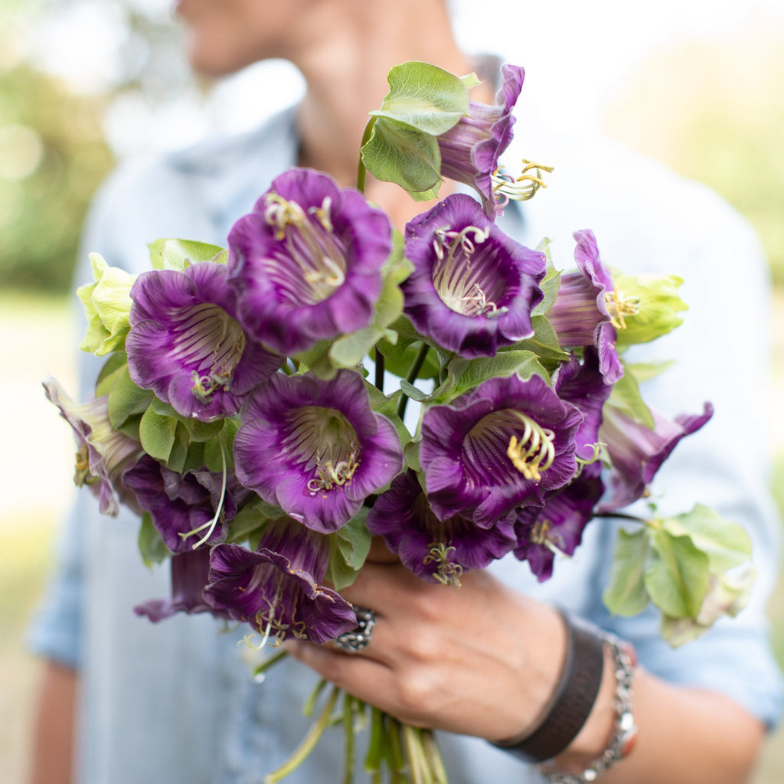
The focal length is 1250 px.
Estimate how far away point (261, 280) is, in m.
0.410
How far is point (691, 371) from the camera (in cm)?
68.2
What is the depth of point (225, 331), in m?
0.453
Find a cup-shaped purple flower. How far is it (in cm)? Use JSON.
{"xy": [307, 261], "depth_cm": 41.8}
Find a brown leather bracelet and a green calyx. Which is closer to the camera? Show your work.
Brown leather bracelet: pixel (565, 695), depth ≈ 57.8 cm
Green calyx: pixel (414, 126), depth ≈ 43.8 cm
Comparison: 43.8 < 57.8
Closer to the camera: green calyx
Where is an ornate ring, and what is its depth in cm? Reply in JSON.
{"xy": [357, 632], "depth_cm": 53.0}
